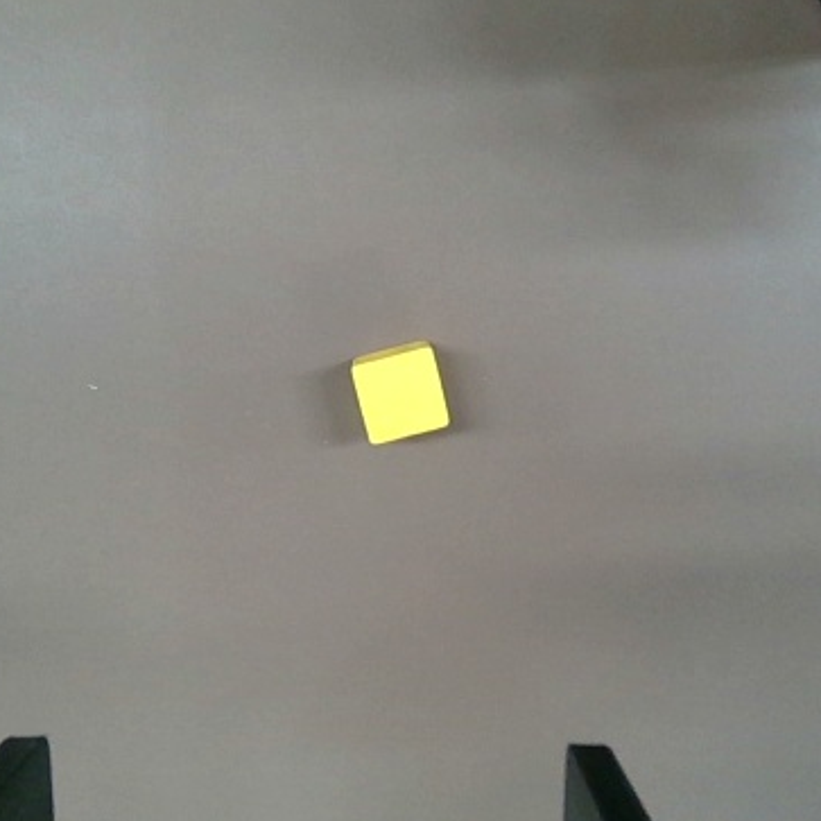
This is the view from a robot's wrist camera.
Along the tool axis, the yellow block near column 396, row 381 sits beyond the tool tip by 36.3 centimetres.
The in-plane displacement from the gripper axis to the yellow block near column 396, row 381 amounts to 2.7 centimetres to the right and 5.7 centimetres up.
